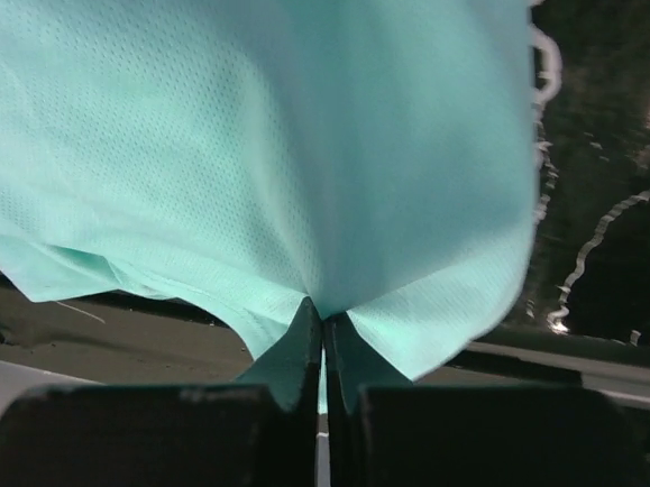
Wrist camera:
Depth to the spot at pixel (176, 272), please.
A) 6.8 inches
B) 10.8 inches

A

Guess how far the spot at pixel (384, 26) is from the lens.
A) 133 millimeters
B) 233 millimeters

A

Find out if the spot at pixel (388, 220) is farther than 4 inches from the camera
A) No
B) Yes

B

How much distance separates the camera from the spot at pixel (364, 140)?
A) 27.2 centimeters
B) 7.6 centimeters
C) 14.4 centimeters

C

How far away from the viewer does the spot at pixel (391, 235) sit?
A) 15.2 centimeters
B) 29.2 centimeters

A

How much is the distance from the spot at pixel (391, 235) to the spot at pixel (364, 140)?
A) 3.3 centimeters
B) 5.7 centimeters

A

